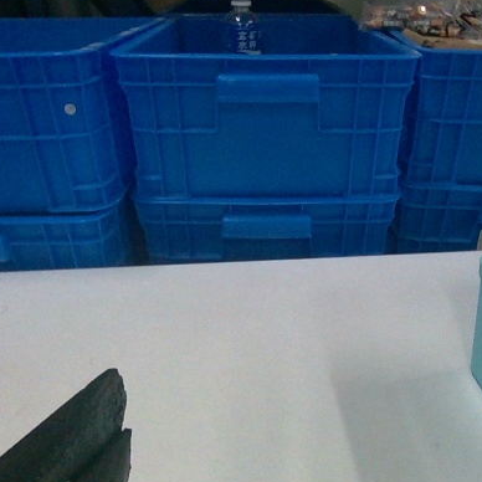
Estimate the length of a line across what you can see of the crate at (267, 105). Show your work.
Real span: about 28.6 cm
Edge pixels: (129, 108), (402, 104)
Span in pixels = sqrt((402 - 129)^2 + (108 - 104)^2) = 273 px
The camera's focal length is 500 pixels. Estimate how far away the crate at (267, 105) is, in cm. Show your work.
Depth = focal length * real span / span in pixels = 500 * 28.6 / 273 = 52.4 cm
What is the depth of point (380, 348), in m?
0.43
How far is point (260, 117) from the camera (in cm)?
52.5
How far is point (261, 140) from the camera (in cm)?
54.1
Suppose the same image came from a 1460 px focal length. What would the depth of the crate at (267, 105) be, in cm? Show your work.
Depth = focal length * real span / span in pixels = 1460 * 28.6 / 273 = 153.0 cm
